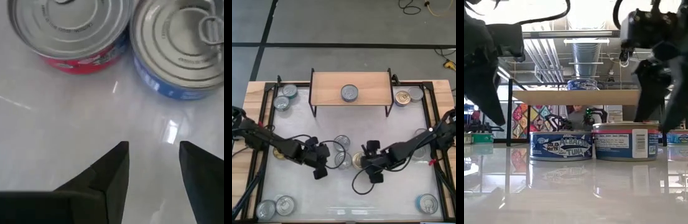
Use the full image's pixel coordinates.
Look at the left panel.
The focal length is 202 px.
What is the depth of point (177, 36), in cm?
13.0
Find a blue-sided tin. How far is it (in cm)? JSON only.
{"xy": [194, 46], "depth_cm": 12.9}
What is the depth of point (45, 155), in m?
0.16
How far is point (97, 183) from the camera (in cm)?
6.2
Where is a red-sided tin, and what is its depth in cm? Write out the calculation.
Location: (70, 28)
Edge pixels: (19, 36), (122, 36)
Size in pixels = 122 - 19 = 103 px
Actual size ≈ 7.0 cm
Depth = focal length · actual size / size in pixels = 202 · 7.0 / 103 = 13.7 cm
